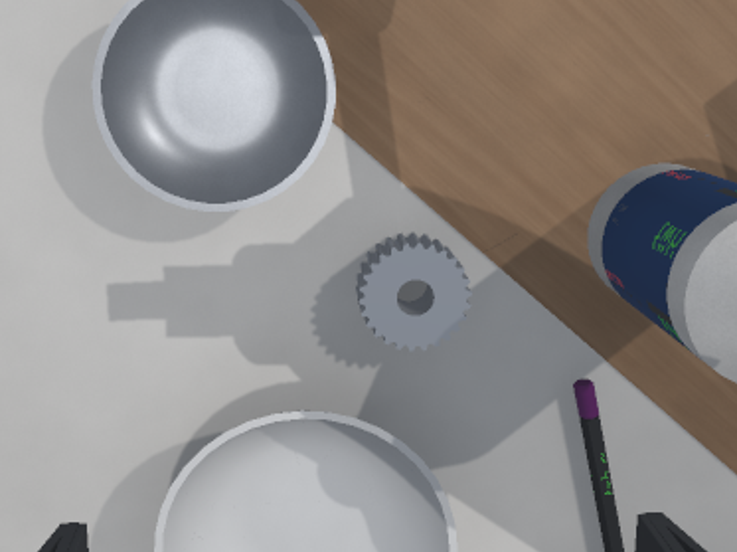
**Determine the left-right offset of the gear from the fingertips. Round it.**
0.04 m right.

**Please report the left/right offset of the pencil from the gripper. Round it.**
For the pencil: 0.11 m right.

**Find: distance between gripper tips and the bowl at column 214, row 90. Round it.**
The fingertips are 0.18 m from the bowl at column 214, row 90.

**Can you tell me how I should move the hand, sideways, vertically and forward or back, to get to the bowl at column 305, row 541? Round it.**
Estimate: 0.01 m left, 0.11 m down and 0.16 m forward.

**How far ahead, along the approach direction, is the gear from the gripper fingers? Round it.**
Approx. 0.15 m.

**how far is the pencil in front of gripper along the direction its pointing
Round it.**
Around 0.15 m to go.

